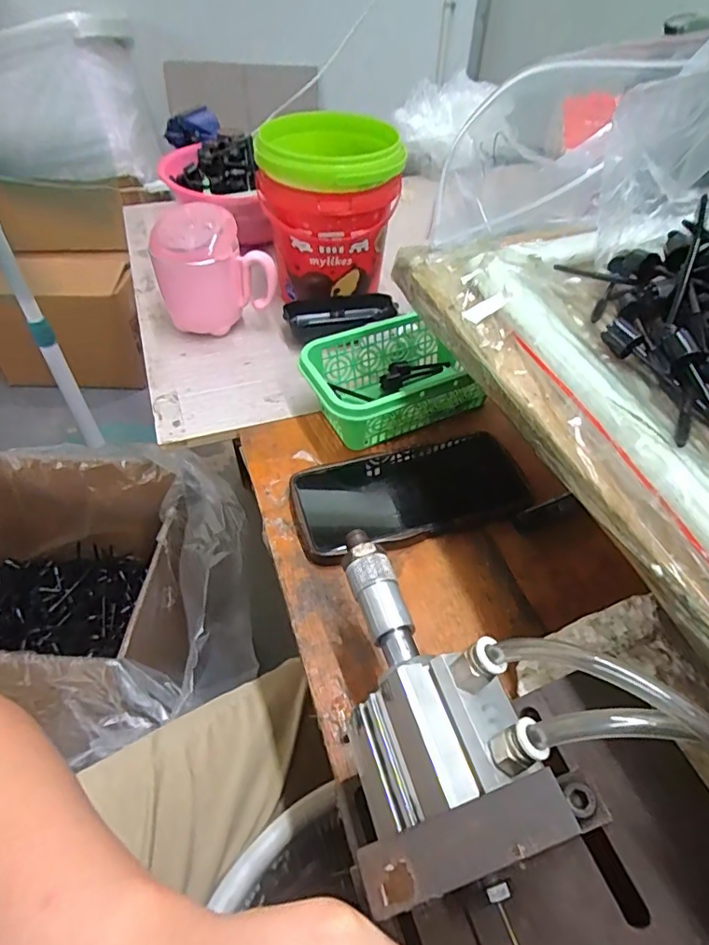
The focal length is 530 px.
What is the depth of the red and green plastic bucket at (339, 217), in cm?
53.5
